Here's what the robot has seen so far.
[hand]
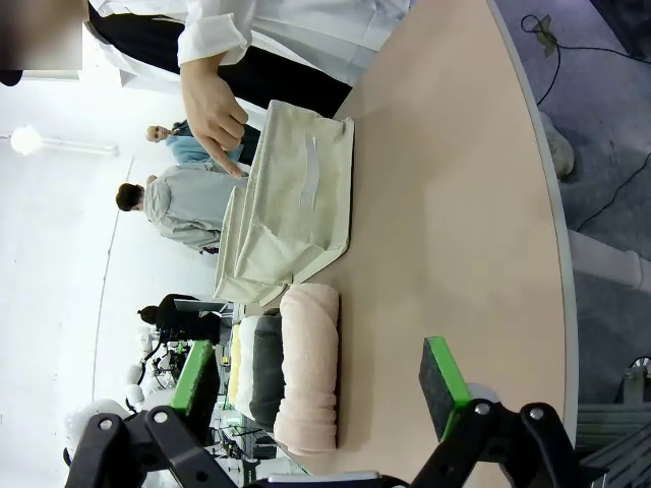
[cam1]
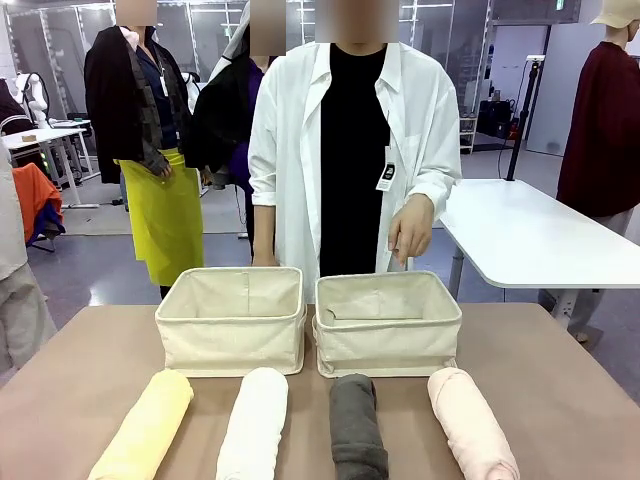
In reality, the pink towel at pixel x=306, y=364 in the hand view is 66 millimeters wide.
